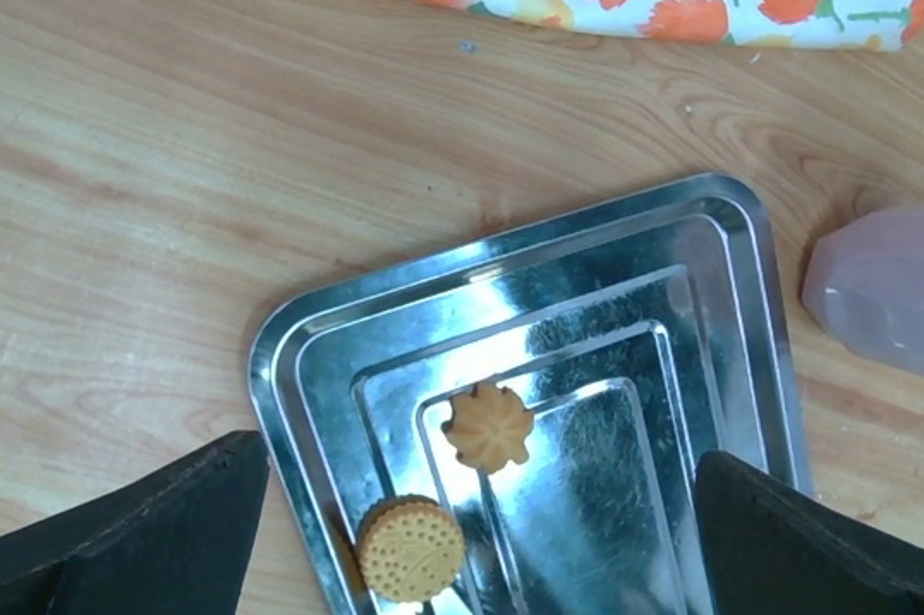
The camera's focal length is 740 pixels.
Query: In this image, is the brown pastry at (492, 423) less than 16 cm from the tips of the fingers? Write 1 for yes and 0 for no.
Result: 0
